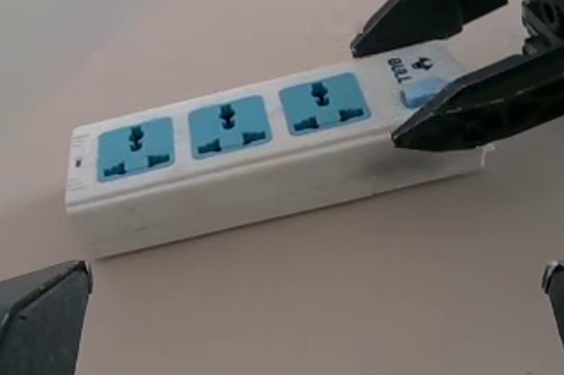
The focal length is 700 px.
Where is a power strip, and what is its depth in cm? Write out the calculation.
Position in the image: (295, 143)
Opposite edges: (68, 197), (404, 118)
Span in the image = sqrt((404 - 68)**2 + (197 - 118)**2) = 345 px
Physical span ~ 14.1 cm
Depth = focal length * physical span / span in the image = 700 * 14.1 / 345 = 28.6 cm
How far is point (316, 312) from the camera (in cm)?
26.4
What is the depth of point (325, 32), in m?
0.384
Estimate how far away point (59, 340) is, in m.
0.090
